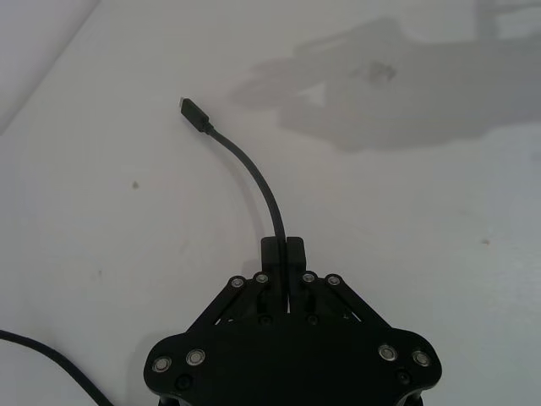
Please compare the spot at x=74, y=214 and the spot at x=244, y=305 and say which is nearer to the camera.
The spot at x=244, y=305.

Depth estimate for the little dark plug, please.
Approximately 247 mm.

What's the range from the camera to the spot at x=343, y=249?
Approximately 193 mm.

